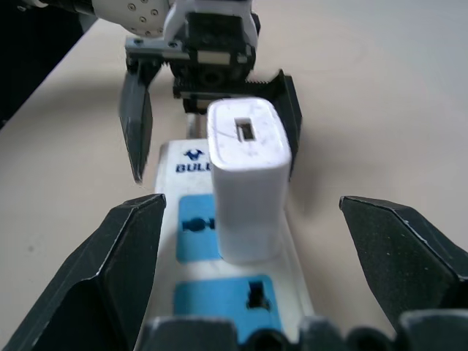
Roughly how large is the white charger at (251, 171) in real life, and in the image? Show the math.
Real size ≈ 5.8 cm
Opposite edges: (245, 98), (259, 260)
Apparent size = √((259 − 245)² + (260 − 98)²) = 163 px
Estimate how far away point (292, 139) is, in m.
0.159
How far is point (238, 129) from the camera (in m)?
0.093
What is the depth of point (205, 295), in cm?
9.8
